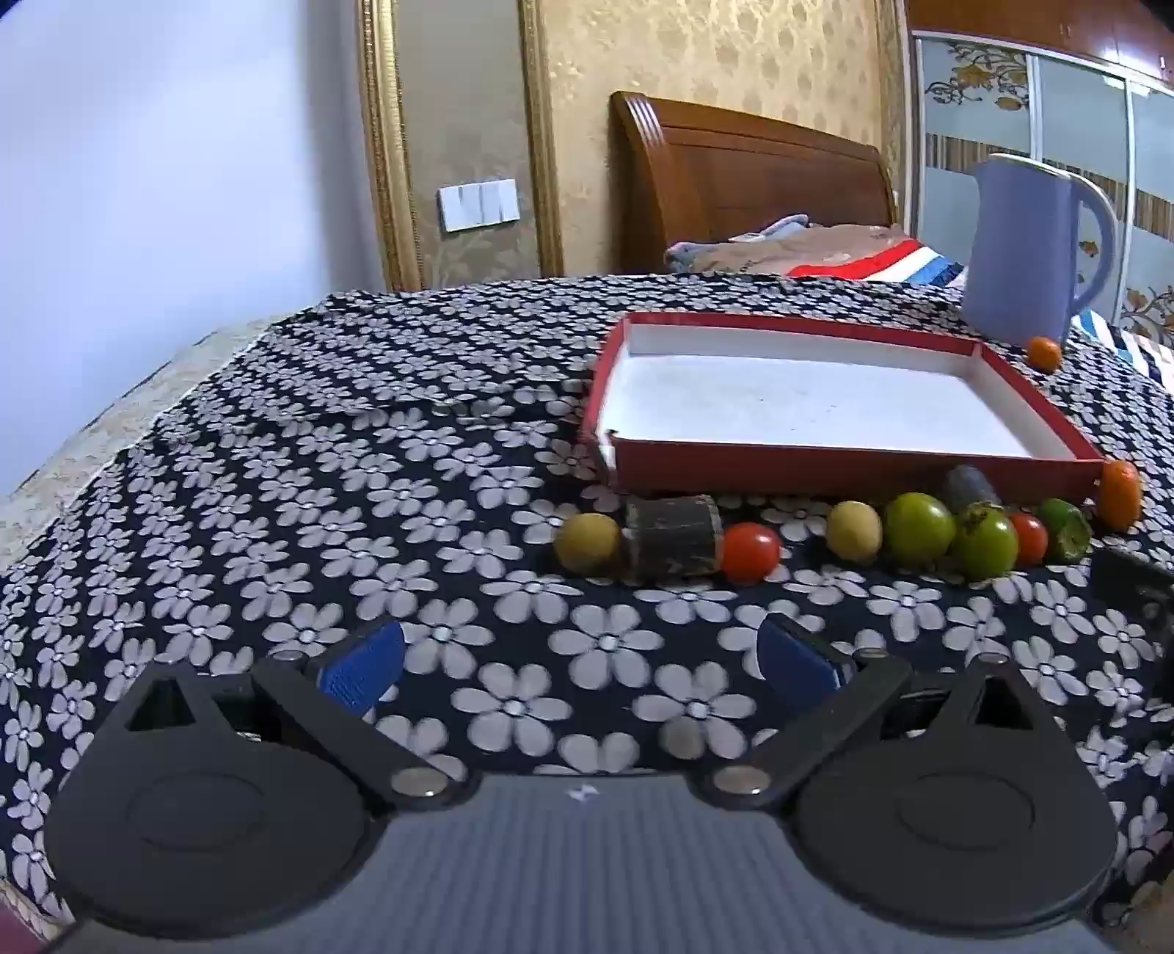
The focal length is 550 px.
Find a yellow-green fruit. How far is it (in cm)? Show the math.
Position in the image: (588, 538)
Endpoints: (574, 572), (599, 513)
Apparent span = √((599 - 574)² + (572 - 513)²) = 64 px
Actual span ≈ 2.7 cm
Depth = focal length × actual span / apparent span = 550 × 2.7 / 64 = 23.2 cm
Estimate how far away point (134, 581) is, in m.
0.229
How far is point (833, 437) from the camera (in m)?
0.314
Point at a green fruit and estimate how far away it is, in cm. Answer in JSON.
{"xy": [919, 525], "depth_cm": 21.2}
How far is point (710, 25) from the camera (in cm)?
119.0
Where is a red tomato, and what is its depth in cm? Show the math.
Position in the image: (748, 544)
Endpoints: (750, 522), (750, 583)
Apparent span = 583 - 522 = 61 px
Actual span ≈ 2.6 cm
Depth = focal length × actual span / apparent span = 550 × 2.6 / 61 = 23.4 cm
